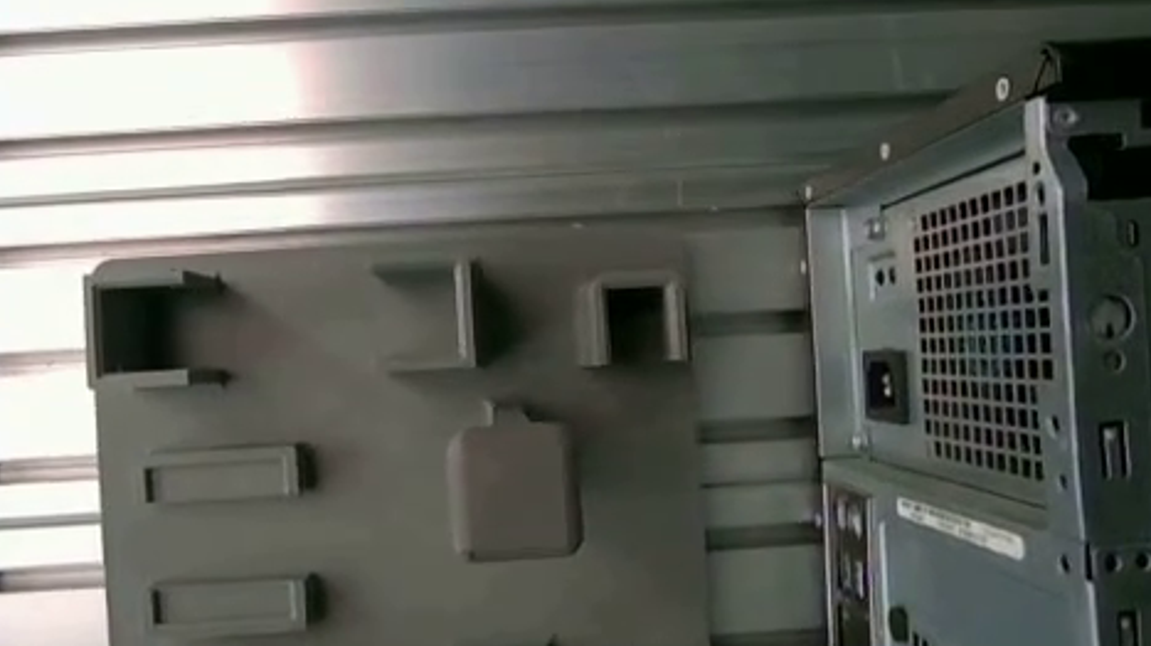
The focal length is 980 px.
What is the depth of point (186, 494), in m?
0.35
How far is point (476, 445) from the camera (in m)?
0.22
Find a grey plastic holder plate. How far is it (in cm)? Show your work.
Position in the image: (316, 412)
Edge pixels: (105, 548), (700, 506)
Size in the image = √((700 − 105)² + (548 − 506)²) = 596 px
Actual size ≈ 21.7 cm
Distance from the camera = focal length × actual size / size in the image = 980 × 21.7 / 596 = 35.7 cm
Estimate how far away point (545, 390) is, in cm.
35.8
